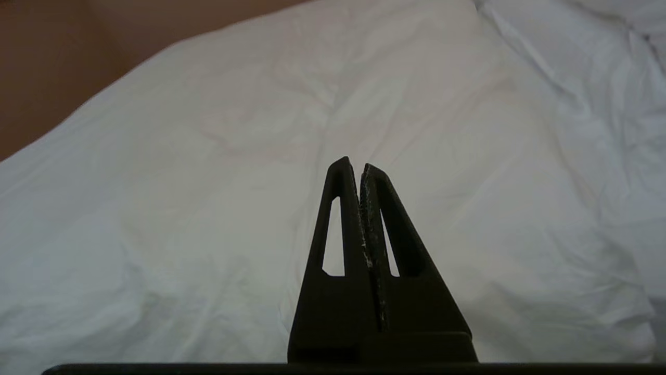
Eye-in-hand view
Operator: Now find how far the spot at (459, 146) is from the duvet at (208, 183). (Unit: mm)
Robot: About 419 mm
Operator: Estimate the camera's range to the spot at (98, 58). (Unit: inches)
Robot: About 94.5 in
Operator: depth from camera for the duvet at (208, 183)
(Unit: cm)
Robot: About 59.4 cm
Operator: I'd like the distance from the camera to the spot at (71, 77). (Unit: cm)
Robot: About 219.3 cm
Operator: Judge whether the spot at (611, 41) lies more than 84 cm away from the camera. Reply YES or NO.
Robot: NO
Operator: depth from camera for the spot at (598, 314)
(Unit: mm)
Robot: About 287 mm
